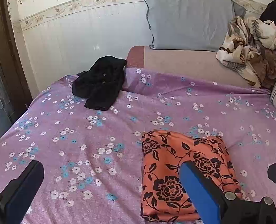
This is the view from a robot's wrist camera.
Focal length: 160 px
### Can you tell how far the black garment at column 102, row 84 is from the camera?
~0.729 meters.

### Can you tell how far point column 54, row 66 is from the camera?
~1.073 meters.

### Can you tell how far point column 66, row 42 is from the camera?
~0.970 meters.

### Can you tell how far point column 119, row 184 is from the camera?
~0.361 meters.

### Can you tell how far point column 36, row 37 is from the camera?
~0.942 meters.

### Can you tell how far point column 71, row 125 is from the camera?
~0.587 meters.

